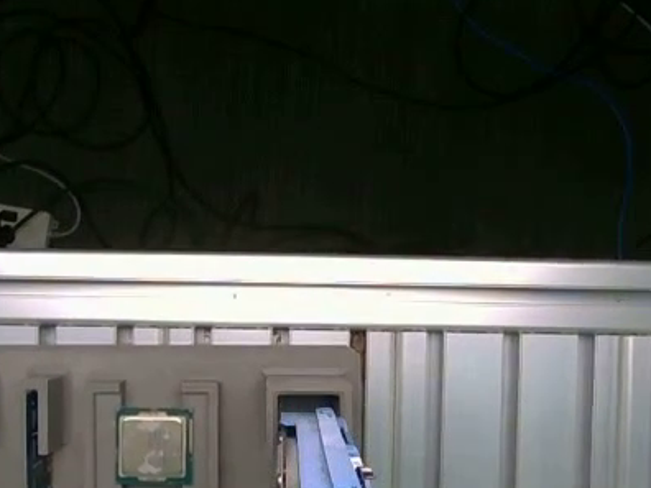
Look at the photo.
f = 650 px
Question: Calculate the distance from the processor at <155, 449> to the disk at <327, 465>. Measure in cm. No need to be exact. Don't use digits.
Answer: Fifteen centimetres

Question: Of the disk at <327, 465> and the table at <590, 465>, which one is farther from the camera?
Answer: The table

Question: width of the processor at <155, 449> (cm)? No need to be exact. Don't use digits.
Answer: Four centimetres

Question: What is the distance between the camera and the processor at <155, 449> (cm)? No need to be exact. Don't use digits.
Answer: Thirty-one centimetres

